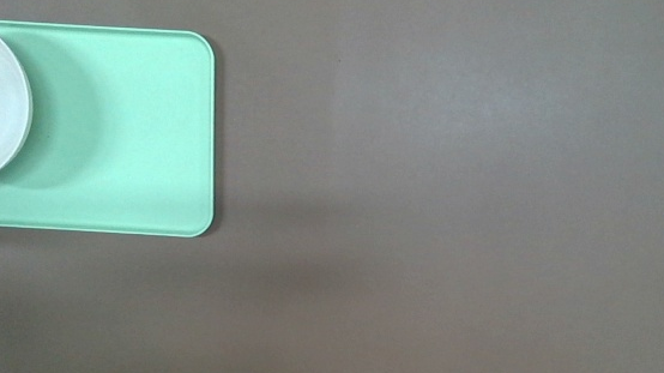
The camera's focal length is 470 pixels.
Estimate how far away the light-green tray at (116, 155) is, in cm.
62.0
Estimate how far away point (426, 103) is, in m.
0.600
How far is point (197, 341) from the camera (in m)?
0.657
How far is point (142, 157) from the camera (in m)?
0.615
